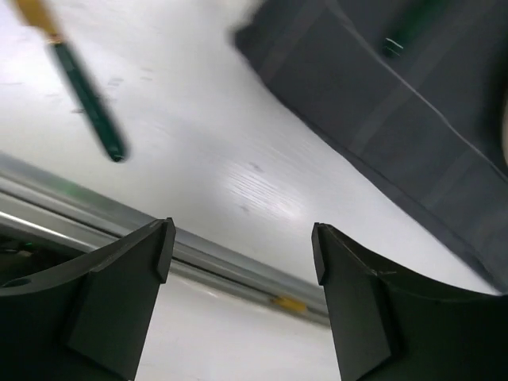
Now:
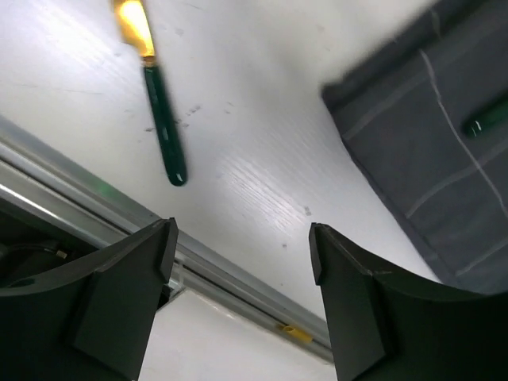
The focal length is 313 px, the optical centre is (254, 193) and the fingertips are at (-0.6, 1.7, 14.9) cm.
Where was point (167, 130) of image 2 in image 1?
[94, 108]
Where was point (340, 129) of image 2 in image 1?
[260, 74]
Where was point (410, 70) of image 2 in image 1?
[305, 2]
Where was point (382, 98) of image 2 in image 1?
[289, 33]
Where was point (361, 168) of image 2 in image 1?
[293, 110]
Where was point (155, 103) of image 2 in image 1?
[75, 82]
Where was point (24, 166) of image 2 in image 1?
out of view
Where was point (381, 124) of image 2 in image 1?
[296, 59]
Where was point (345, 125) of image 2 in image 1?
[261, 66]
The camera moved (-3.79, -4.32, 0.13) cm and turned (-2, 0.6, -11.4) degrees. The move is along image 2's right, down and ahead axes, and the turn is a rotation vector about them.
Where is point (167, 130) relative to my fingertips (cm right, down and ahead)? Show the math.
In image 1: (94, 108)
Lens distortion: small
Without the rotation = (94, 108) rotated by (2, -0.6, 11.4) degrees = (109, 65)
Parallax in y = 65 - 130 = -65 px
Pixels from centre = 65 - 193 = -128 px
Depth = (focal length · move down - pixels from centre · move ahead) / parallax = (313 · (-4.32) - (-128) · 0.13) / (-65) = (-1352.16 - (-16.64)) / (-65) = -1335.52 / (-65) = 20.5 cm
Right of the camera = (x - centre x) · depth / focal length = (167 - 254) · 20.5 / 313 = -5.7 cm
Down from the camera = (y - centre y) · depth / focal length = (130 - 193) · 20.5 / 313 = -4.1 cm
From the fingertips = (right, down, depth) - fingertips = (-5.7, -4.1, 20.5) - (-0.6, 1.7, 14.9) = (-5.1, -5.8, 5.6) cm
Between the fingers? no
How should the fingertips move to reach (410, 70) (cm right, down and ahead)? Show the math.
In image 1: (305, 2)
Lens distortion: small
Without the rotation = (305, 2) rotated by (2, -0.6, 11.4) degrees = (341, 1)
Parallax in x = 341 - 410 = -69 px
Pixels from centre = 341 - 254 = 87 px
Depth = (focal length · move right - pixels from centre · move ahead) / parallax = (313 · (-3.79) - 87 · 0.13) / (-69) = (-1186.27 - 11.31) / (-69) = -1197.58 / (-69) = 17.4 cm
Right of the camera = (x - centre x) · depth / focal length = (410 - 254) · 17.4 / 313 = 8.7 cm
Down from the camera = (y - centre y) · depth / focal length = (70 - 193) · 17.4 / 313 = -6.8 cm
From the fingertips = (right, down, depth) - fingertips = (8.7, -6.8, 17.4) - (-0.6, 1.7, 14.9) = (9.3, -8.5, 2.5) cm
Between the fingers? no
